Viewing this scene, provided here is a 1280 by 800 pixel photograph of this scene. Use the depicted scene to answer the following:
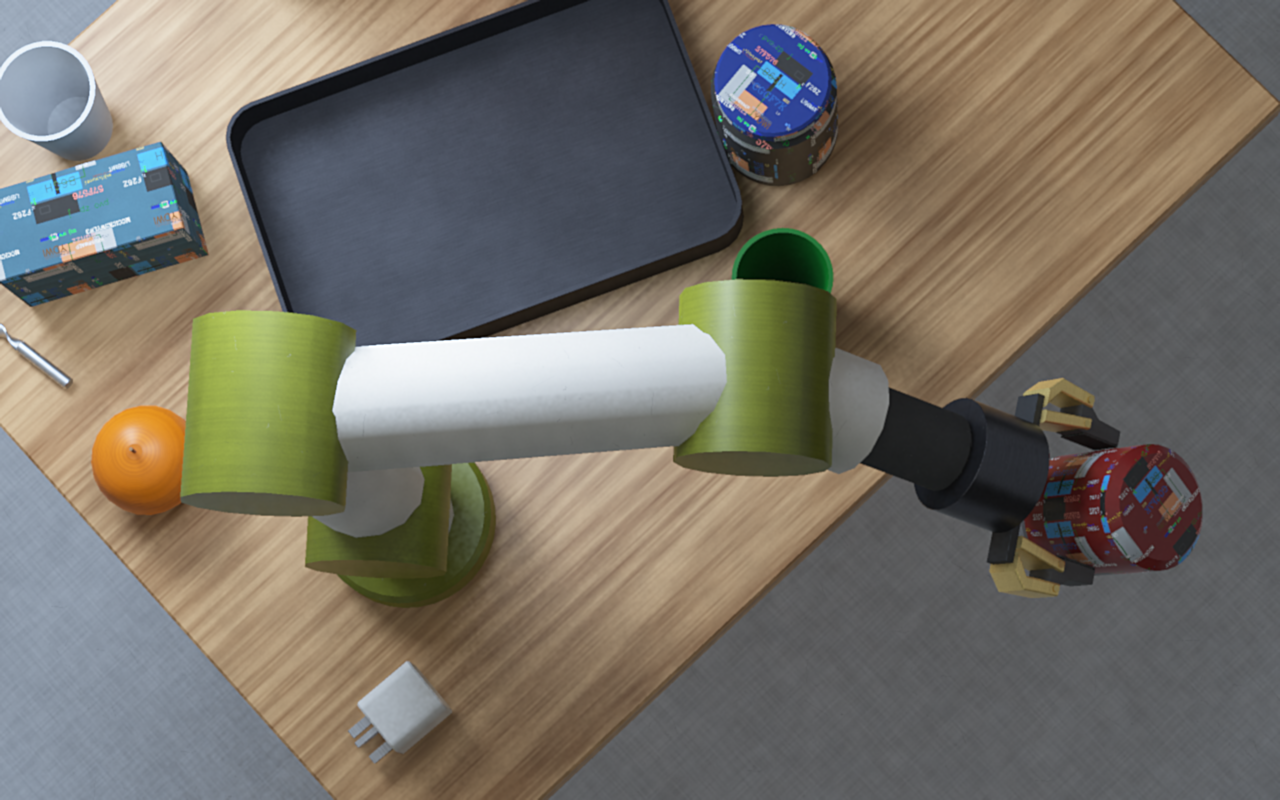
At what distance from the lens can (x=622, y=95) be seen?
6.619ft

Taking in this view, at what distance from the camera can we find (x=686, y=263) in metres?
1.994

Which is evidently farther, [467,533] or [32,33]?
[32,33]

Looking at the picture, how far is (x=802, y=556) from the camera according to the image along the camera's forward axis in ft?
6.430

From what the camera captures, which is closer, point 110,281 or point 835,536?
point 110,281

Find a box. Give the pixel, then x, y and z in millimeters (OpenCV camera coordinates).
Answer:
(97, 225), at (-360, -116, 1948)

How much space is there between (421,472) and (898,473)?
12.04 inches

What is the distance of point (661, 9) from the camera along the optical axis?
2027 mm

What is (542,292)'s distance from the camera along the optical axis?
1.996 metres

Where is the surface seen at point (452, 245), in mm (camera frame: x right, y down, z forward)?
(-128, -106, 2007)

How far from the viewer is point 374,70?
2.015m

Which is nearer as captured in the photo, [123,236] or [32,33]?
[123,236]

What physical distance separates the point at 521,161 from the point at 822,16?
230mm

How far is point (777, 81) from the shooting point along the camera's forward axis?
74.38 inches

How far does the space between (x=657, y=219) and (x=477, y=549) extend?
0.260m

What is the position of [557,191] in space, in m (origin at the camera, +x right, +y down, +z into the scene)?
(-0.057, -0.143, 2.008)

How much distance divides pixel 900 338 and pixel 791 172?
134 mm

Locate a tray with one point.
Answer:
(487, 173)

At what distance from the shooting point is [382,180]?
2.019 m
